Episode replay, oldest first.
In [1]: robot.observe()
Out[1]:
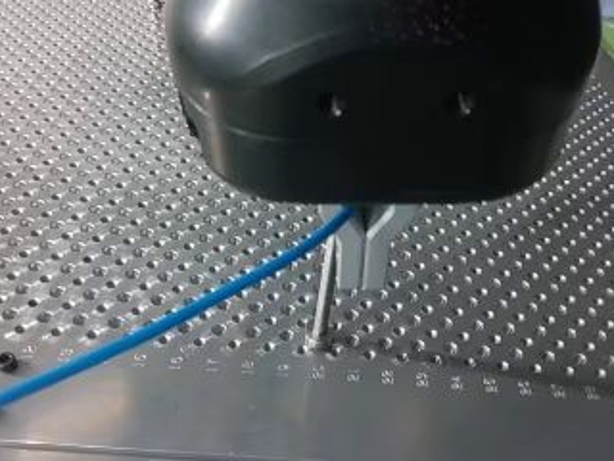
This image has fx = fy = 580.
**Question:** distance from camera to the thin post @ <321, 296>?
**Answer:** 320 millimetres

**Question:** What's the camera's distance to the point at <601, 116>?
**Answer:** 598 millimetres

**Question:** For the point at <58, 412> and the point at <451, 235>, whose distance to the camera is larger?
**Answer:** the point at <451, 235>

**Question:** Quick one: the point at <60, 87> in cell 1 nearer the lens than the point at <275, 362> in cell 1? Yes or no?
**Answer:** no

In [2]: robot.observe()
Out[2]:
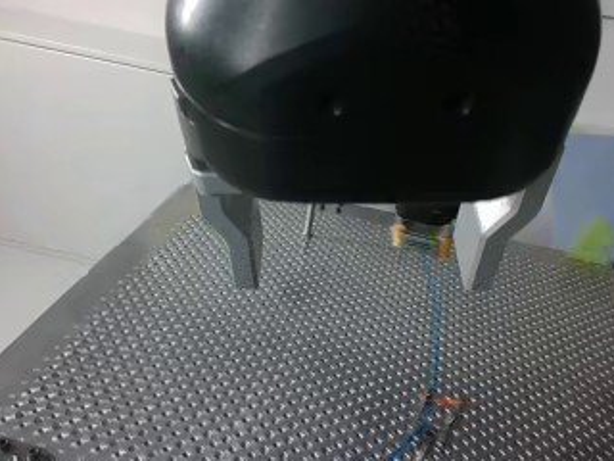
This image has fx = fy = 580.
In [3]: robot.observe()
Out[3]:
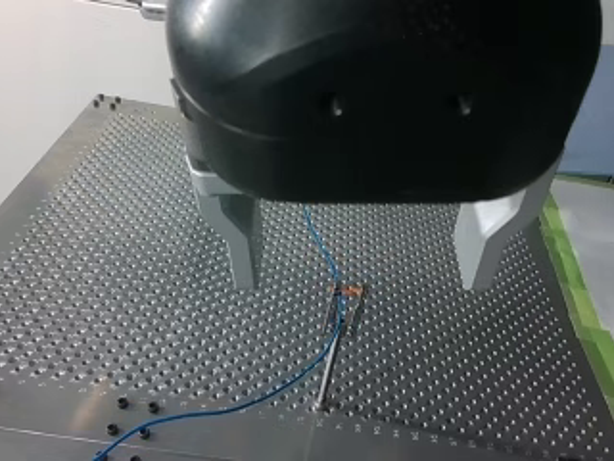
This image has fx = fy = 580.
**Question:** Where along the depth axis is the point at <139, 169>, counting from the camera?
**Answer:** 927 millimetres

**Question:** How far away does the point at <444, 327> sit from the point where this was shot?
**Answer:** 732 millimetres

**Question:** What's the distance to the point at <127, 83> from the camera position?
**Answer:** 1570 millimetres

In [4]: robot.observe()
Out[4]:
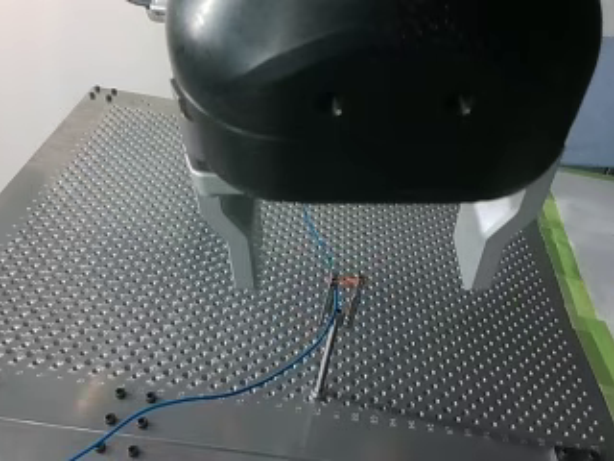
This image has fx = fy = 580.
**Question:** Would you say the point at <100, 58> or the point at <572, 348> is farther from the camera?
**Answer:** the point at <100, 58>

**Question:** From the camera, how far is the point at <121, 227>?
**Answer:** 790 millimetres

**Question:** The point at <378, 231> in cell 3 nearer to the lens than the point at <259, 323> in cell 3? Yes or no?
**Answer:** no

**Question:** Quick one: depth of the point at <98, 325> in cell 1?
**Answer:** 340 millimetres

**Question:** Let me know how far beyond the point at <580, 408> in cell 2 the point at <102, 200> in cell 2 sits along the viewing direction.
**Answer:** 1104 millimetres

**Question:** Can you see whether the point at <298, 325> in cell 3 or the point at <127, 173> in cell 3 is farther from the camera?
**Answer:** the point at <127, 173> in cell 3

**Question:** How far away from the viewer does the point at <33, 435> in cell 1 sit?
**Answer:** 286 millimetres

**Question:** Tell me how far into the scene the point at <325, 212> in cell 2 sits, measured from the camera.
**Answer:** 1044 millimetres

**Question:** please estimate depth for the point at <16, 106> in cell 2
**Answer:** 1715 millimetres

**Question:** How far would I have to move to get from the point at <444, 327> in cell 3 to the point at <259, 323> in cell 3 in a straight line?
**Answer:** 234 millimetres

